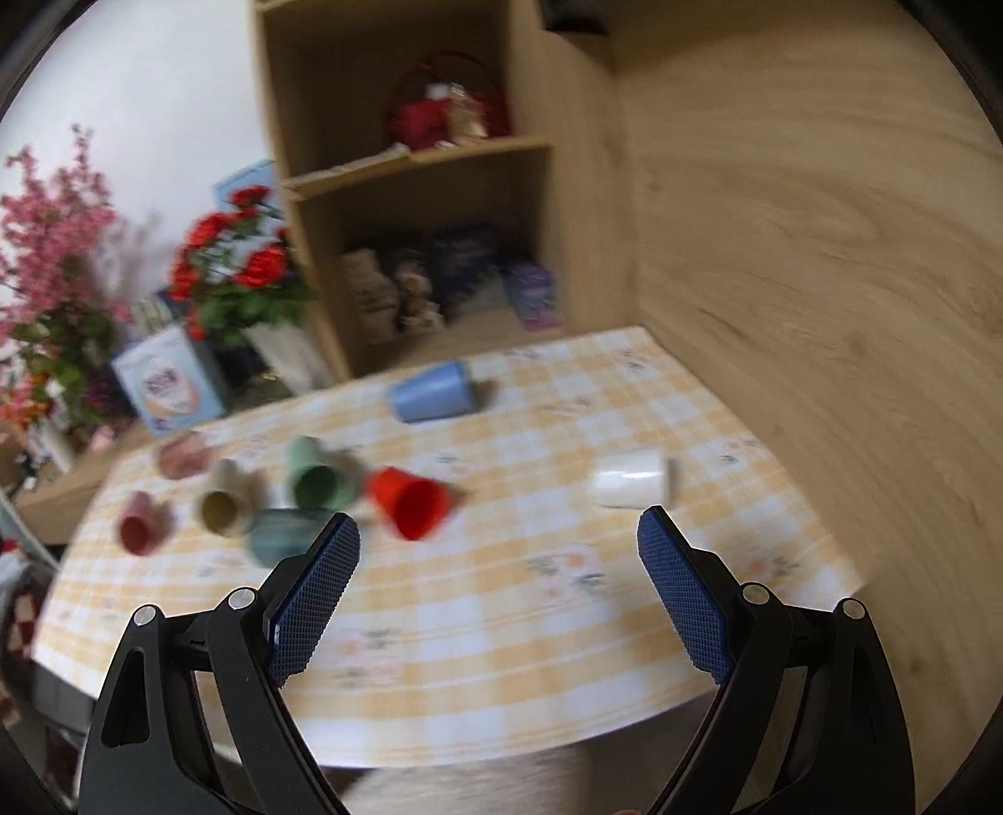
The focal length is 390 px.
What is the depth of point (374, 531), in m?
0.383
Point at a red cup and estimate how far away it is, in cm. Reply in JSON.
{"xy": [415, 502], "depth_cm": 38.2}
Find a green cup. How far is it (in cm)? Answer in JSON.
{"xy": [321, 479], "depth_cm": 42.5}
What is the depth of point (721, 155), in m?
0.308
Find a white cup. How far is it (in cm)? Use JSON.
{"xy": [632, 479], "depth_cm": 32.6}
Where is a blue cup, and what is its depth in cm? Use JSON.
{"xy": [440, 392], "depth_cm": 49.8}
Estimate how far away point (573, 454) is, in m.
0.434
